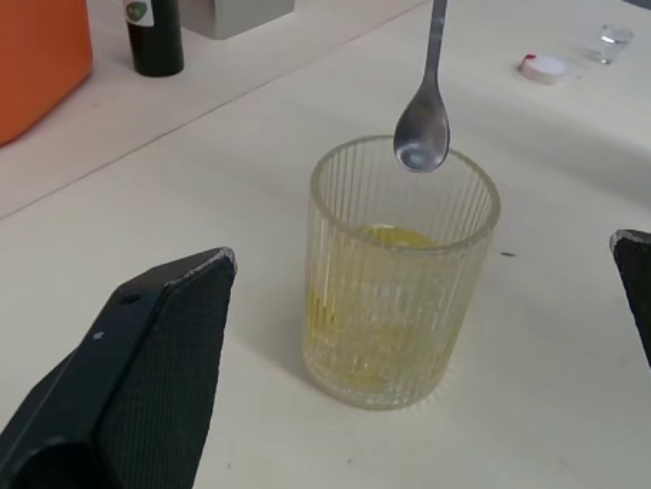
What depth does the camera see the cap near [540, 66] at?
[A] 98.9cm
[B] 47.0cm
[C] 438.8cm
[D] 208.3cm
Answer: [B]
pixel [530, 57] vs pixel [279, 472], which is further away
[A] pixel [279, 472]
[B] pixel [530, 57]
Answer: [B]
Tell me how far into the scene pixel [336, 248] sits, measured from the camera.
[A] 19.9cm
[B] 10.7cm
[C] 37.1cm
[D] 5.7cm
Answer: [A]
